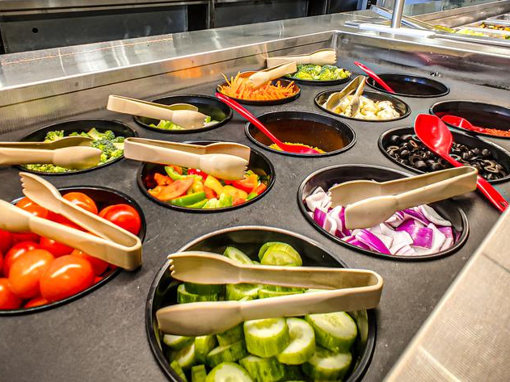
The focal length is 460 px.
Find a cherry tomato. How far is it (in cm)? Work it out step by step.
Location: (66, 278)
Edge pixels: (40, 290), (91, 265)
Apparent size = sqrt((91 - 40)^2 + (290 - 265)^2) = 57 px
Real size: about 4.1 cm
Depth = focal length * real size / apparent size = 460 * 4.1 / 57 = 33.1 cm
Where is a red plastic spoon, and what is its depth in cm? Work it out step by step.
Location: (263, 128)
Edge pixels: (215, 94), (318, 153)
Apparent size = sqrt((318 - 215)^2 + (153 - 94)^2) = 119 px
Real size: about 15.8 cm
Depth = focal length * real size / apparent size = 460 * 15.8 / 119 = 61.1 cm
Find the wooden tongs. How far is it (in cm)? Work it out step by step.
Location: (237, 311)
Edge pixels: (156, 312), (382, 287)
Apparent size = sqrt((382 - 156)^2 + (312 - 287)^2) = 227 px
Real size: about 14.5 cm
Depth = focal length * real size / apparent size = 460 * 14.5 / 227 = 29.4 cm
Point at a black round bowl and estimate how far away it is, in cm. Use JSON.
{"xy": [100, 202], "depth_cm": 45.2}
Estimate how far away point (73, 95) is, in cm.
58.5
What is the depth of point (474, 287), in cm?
26.4
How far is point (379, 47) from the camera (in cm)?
86.5
